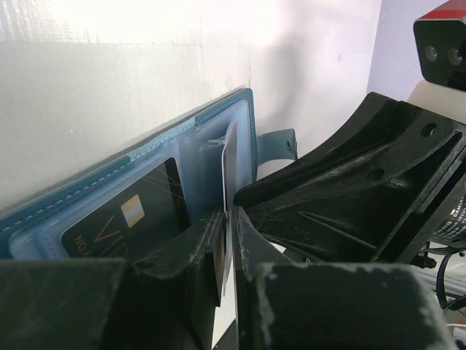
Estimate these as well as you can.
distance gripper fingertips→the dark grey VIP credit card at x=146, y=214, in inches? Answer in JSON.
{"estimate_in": 1.7}
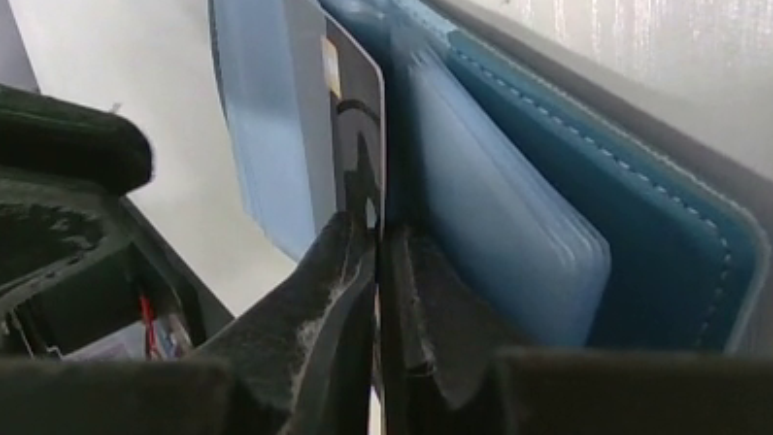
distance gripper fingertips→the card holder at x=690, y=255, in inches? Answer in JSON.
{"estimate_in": 2.7}
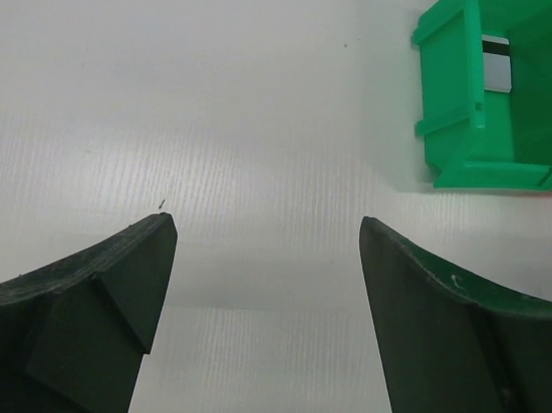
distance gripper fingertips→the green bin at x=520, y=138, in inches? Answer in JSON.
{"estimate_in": 13.0}
